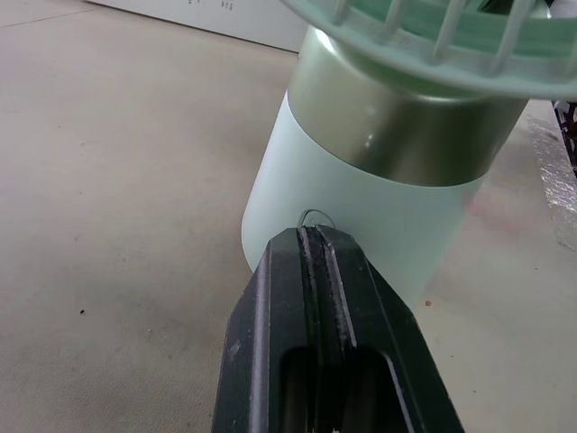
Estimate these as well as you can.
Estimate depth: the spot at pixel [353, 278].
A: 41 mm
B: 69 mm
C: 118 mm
B
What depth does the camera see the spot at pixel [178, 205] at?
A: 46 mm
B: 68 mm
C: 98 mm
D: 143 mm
D
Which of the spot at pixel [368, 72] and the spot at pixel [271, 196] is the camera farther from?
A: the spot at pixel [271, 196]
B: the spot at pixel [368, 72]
A
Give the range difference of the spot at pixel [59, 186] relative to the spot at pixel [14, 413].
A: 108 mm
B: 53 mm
B
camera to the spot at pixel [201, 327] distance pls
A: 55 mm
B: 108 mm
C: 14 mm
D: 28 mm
B
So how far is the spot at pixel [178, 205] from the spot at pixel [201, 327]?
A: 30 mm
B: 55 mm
B
